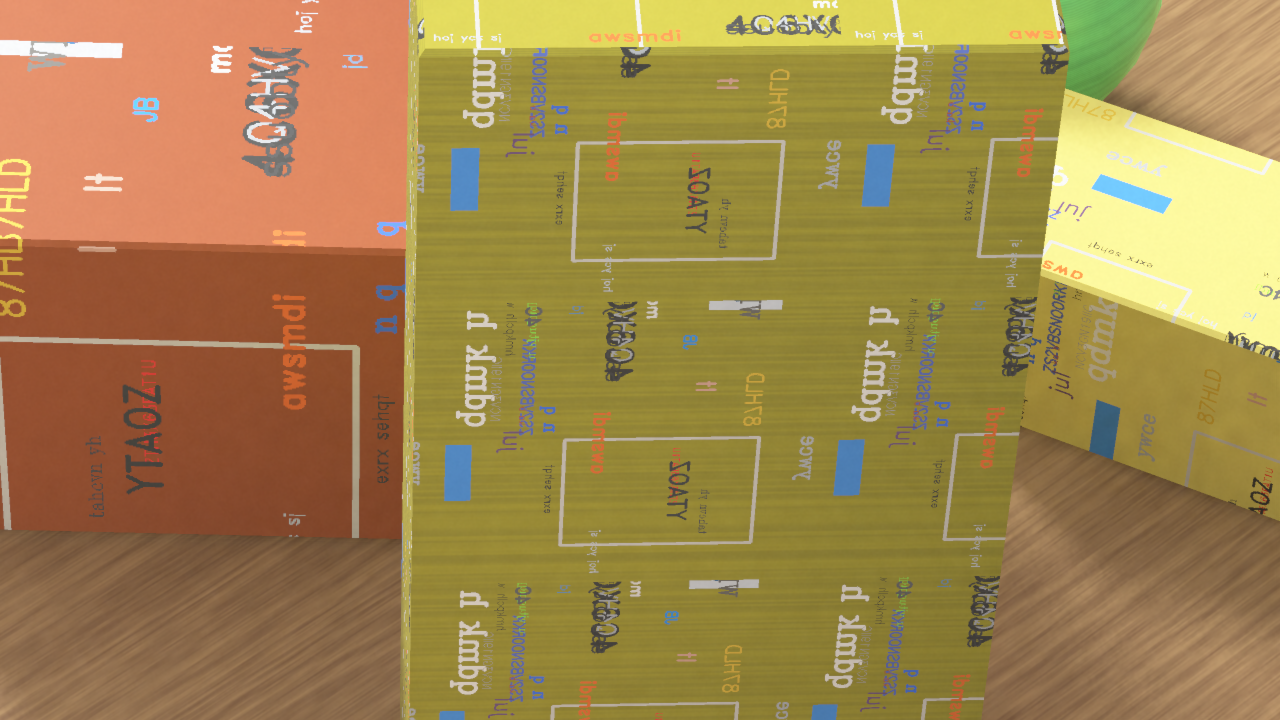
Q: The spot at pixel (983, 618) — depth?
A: about 0.721 m
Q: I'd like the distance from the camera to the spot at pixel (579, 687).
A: about 0.726 m
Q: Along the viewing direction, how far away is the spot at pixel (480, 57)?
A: about 0.642 m
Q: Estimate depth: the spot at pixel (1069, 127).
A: about 0.835 m
